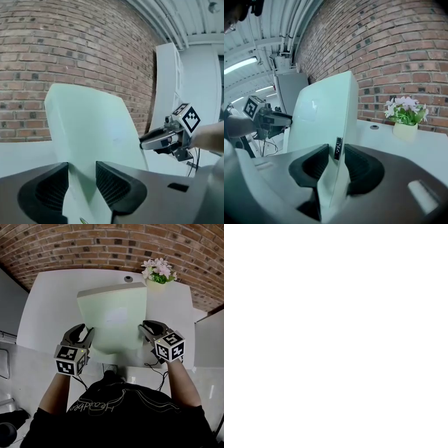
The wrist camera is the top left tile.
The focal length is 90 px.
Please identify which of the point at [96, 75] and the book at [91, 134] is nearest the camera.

the book at [91, 134]

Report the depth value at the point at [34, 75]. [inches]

13.7 in

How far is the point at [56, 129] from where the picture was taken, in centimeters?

9.6 cm

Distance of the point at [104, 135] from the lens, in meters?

0.133 m

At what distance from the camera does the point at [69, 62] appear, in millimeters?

476 mm

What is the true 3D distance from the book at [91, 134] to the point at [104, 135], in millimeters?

24 mm

